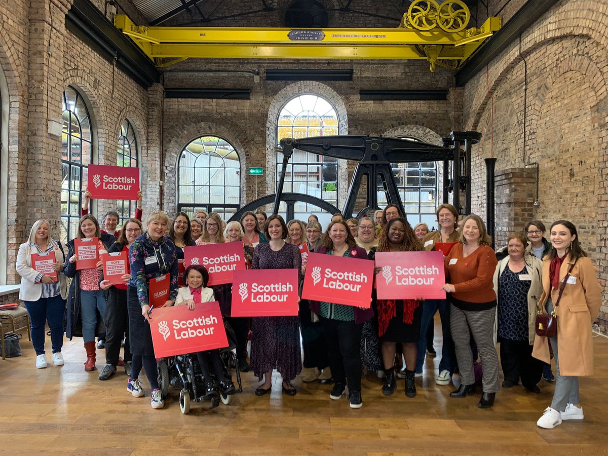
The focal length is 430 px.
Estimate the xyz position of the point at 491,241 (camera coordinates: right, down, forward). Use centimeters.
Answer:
(152, 11, 347)

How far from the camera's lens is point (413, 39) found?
354 inches

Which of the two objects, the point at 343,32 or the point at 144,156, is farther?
the point at 144,156

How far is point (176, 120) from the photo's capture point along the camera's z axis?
11672 mm

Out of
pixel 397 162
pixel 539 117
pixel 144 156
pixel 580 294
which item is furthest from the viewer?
pixel 144 156

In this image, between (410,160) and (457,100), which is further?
(457,100)

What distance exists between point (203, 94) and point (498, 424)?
1075cm

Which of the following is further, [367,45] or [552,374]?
[367,45]

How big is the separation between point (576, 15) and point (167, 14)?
9.51m

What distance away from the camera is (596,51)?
19.7ft

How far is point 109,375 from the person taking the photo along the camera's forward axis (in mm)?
4008

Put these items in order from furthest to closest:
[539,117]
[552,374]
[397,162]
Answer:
[539,117] > [397,162] > [552,374]

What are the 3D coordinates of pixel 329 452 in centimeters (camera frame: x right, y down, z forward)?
(16, 142, 270)

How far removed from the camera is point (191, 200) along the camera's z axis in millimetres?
12414

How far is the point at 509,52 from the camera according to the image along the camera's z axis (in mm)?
8555

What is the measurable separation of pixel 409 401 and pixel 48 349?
13.5ft

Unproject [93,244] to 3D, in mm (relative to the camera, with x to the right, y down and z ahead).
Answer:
(-2081, 168, 4219)

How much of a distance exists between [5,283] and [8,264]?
0.28 meters

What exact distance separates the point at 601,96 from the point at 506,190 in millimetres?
2206

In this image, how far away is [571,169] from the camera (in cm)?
664

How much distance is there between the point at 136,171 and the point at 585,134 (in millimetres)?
6639

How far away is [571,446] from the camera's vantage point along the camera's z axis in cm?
279

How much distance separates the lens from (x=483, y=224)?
340 centimetres
